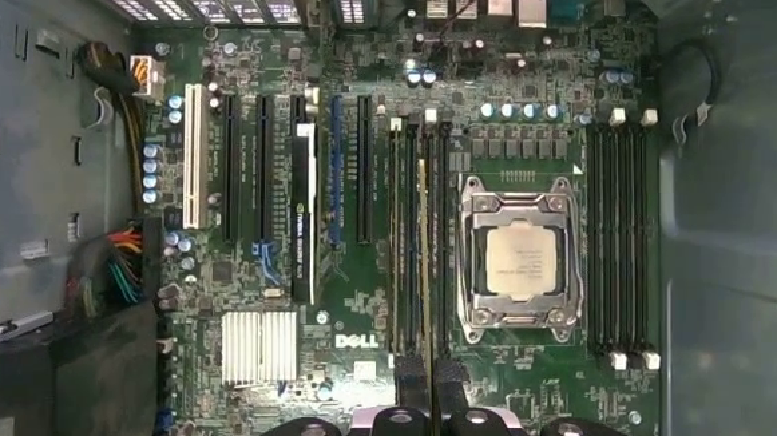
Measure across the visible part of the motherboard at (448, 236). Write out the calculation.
Actual span ~ 30.4 cm
Opposite edges: (164, 250), (657, 226)
Span in pixels = sqrt((657 - 164)**2 + (250 - 226)**2) = 494 px
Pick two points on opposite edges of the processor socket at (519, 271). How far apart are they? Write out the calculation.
Actual span ~ 8.2 cm
Opposite edges: (518, 193), (520, 327)
Span in pixels = sqrt((520 - 518)**2 + (327 - 193)**2) = 134 px
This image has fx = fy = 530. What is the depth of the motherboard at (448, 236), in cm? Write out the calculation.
Distance from the camera = focal length * actual span / span in pixels = 530 * 30.4 / 494 = 32.6 cm
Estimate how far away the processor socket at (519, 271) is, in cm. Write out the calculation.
Distance from the camera = focal length * actual span / span in pixels = 530 * 8.2 / 134 = 32.4 cm
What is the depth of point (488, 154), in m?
0.329
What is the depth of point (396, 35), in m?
0.333
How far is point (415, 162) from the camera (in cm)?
32.7
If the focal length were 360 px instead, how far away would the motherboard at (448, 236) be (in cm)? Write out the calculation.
Distance from the camera = focal length * actual span / span in pixels = 360 * 30.4 / 494 = 22.2 cm
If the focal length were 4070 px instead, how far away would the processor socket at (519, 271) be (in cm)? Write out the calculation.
Distance from the camera = focal length * actual span / span in pixels = 4070 * 8.2 / 134 = 249.1 cm
